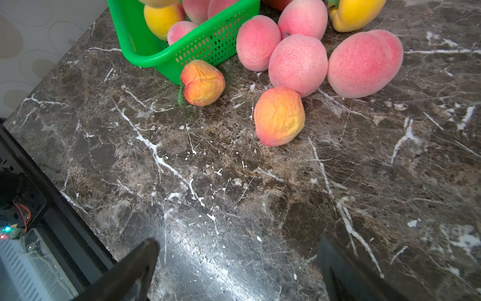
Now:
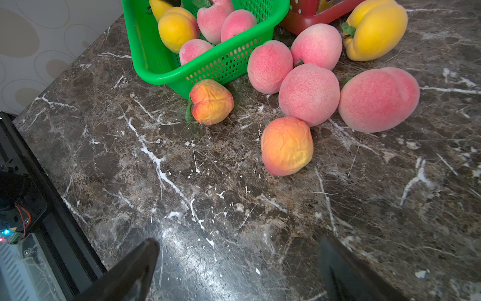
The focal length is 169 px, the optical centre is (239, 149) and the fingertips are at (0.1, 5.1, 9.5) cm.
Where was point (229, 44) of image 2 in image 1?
[215, 21]
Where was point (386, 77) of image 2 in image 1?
[370, 38]
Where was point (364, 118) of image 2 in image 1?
[352, 81]
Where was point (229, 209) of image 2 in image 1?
[227, 184]
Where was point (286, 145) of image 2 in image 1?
[277, 112]
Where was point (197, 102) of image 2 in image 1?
[188, 82]
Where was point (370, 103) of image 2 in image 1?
[356, 65]
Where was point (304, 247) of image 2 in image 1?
[302, 211]
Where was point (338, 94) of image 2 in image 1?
[326, 62]
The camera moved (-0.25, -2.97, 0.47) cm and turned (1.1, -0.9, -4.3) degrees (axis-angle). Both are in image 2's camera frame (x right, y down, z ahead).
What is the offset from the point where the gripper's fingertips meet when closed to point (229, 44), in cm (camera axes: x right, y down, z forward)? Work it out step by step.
Match in image 1: (215, 21)
Lens distortion: small
With the camera's turn undone = (215, 21) rotated by (-1.1, 0.9, 4.3) degrees = (227, 25)
Shift in y = 25 - 44 = -19 px
Pixels from centre = 25 - 149 = -124 px
Depth = (focal length * move down - pixels from centre * move ahead) / shift = (169 * (-2.97) - (-124) * 0.47) / (-19) = (-501.93 - (-58.28)) / (-19) = -443.65 / (-19) = 23.3 cm
Right of the camera ≈ -1.4 cm
Down from the camera ≈ -13.4 cm
Offset = (right, down, depth) - fingertips = (-1.4, -13.4, 23.3) - (0.1, 5.1, 9.5) = (-1.5, -18.5, 13.8) cm
Would the fingertips close on that exact spot? no
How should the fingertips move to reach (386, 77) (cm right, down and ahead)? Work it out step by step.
Match in image 1: (370, 38)
Lens distortion: small, but non-square pixels can throw off triangulation
Estimated depth ≈ 19.5 cm
Right of the camera ≈ 17.0 cm
Down from the camera ≈ -7.7 cm
Offset = (right, down, depth) - fingertips = (17.0, -7.7, 19.5) - (0.1, 5.1, 9.5) = (16.9, -12.8, 10.0) cm
Would the fingertips close on that exact spot? no
